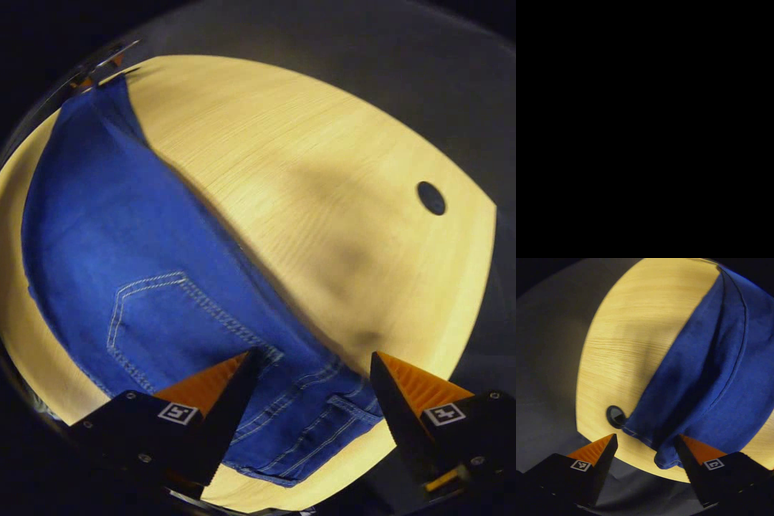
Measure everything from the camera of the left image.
[INFO] sensor-to-bench located at column 316, row 165 distance: 0.224 m
[INFO] sensor-to-jeans located at column 137, row 272 distance: 0.173 m
[INFO] sensor-to-surface at column 224, row 393 distance: 0.099 m
[INFO] sensor-to-surface at column 394, row 226 distance: 0.211 m
[INFO] sensor-to-surface at column 121, row 329 distance: 0.157 m
[INFO] sensor-to-surface at column 312, row 325 distance: 0.178 m
[INFO] the surface at column 403, row 251 camera depth: 0.203 m
[INFO] the surface at column 260, row 394 depth from viewpoint: 0.156 m
